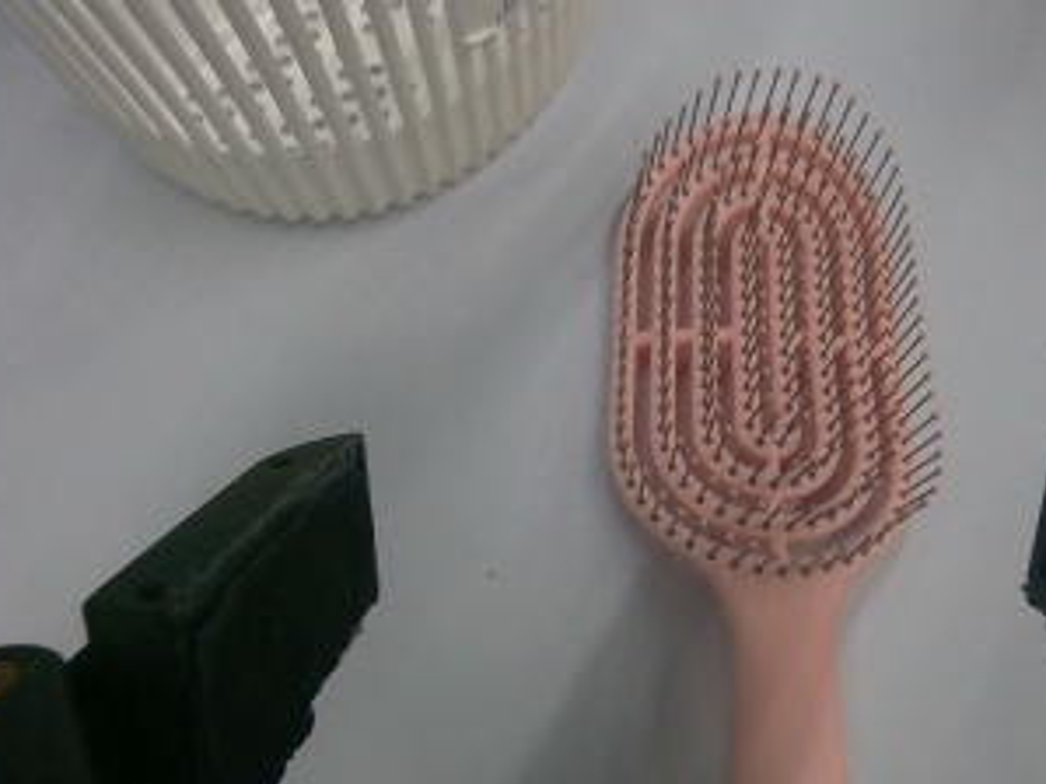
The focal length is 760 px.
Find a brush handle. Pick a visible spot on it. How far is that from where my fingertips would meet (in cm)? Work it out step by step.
Where the fingertips would meet: pixel (701, 470), depth: about 11.4 cm
Brush handle: pixel (788, 757), depth: about 14.0 cm
Ahead = object depth - fingertip depth = 14.0 - 11.4 = 2.6 cm
Right of the fingertips: about 1.8 cm
Down from the fingertips: about 5.5 cm
Distance = sqrt(ahead^2 + right^2 + down^2) = sqrt(2.6^2 + 1.8^2 + 5.5^2) = 6.3 cm
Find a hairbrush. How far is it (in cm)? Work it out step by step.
Location: (774, 404)
Opposite edges: (610, 455), (939, 455)
Size in the image = 939 - 610 = 329 px
Actual size: about 8.3 cm
Depth = focal length * actual size / size in the image = 760 * 8.3 / 329 = 19.2 cm
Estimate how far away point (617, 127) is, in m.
0.22
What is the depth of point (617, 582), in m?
0.17
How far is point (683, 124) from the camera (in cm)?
22.5
